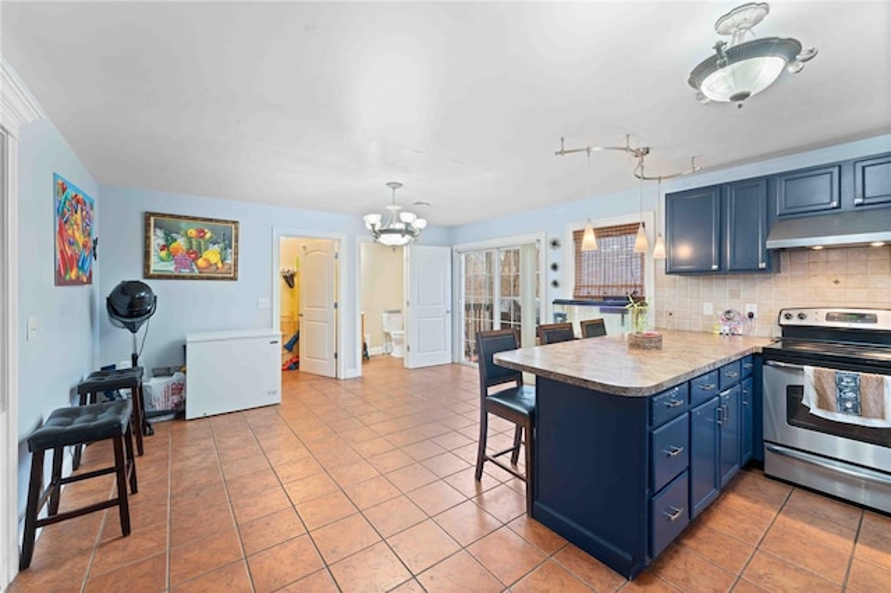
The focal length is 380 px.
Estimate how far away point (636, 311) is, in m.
2.857
